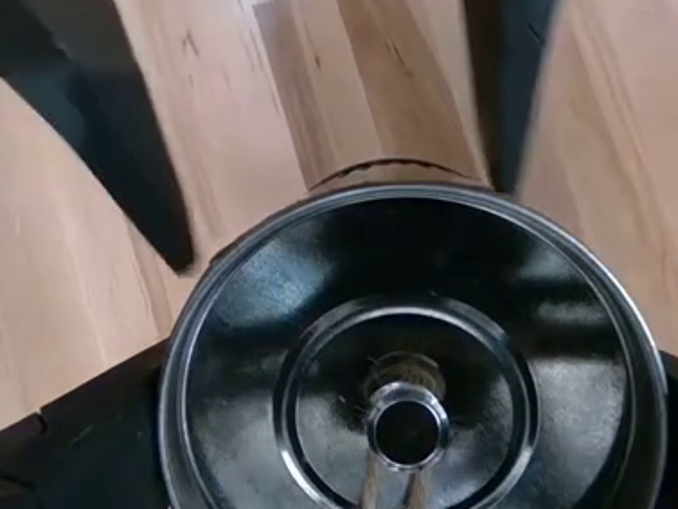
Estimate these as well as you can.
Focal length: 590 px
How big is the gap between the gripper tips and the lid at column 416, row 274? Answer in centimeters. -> 3.0cm
